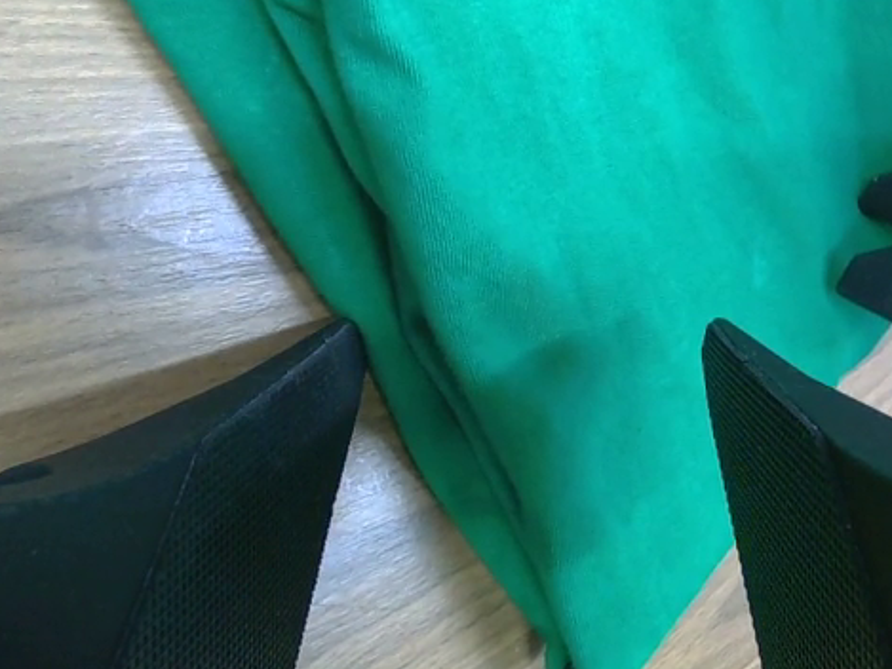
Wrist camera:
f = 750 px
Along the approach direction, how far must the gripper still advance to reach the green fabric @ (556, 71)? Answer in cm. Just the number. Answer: 4.3
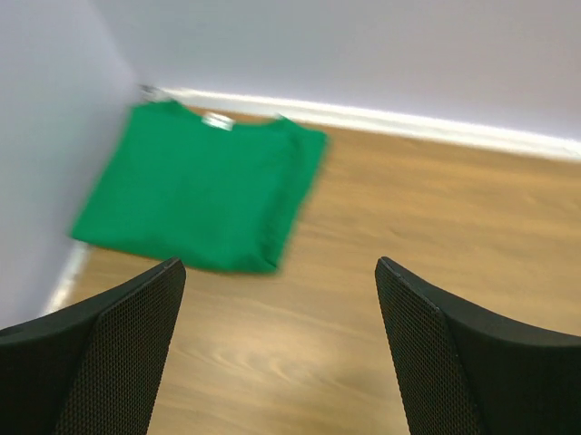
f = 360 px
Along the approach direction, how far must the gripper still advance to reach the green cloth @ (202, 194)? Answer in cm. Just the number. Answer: 21.7
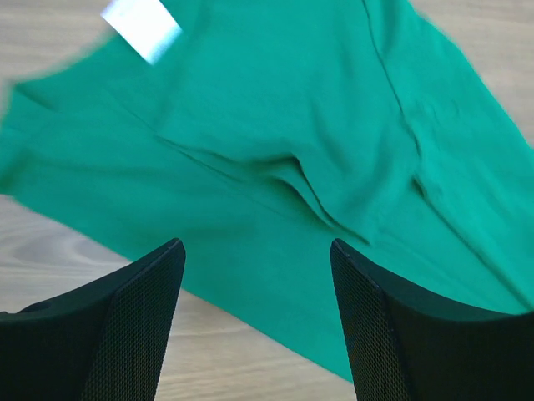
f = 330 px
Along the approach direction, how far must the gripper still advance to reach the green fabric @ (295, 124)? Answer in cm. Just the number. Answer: 10.7
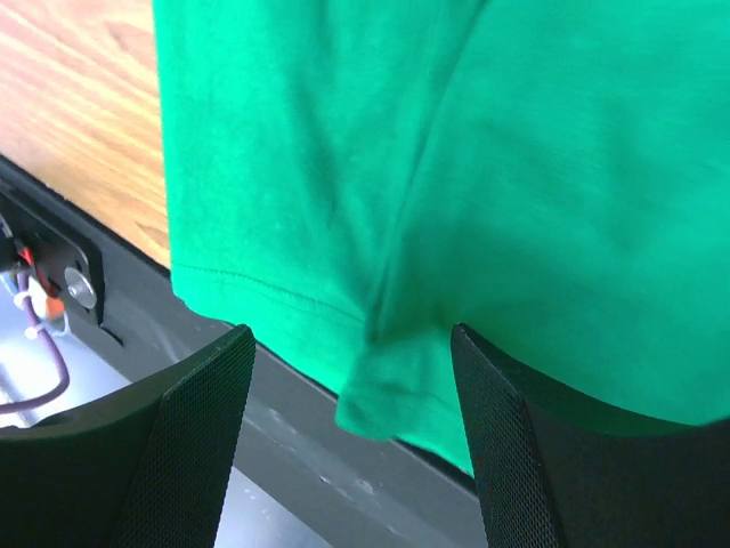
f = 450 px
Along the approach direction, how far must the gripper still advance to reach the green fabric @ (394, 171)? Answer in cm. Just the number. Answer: 3.8
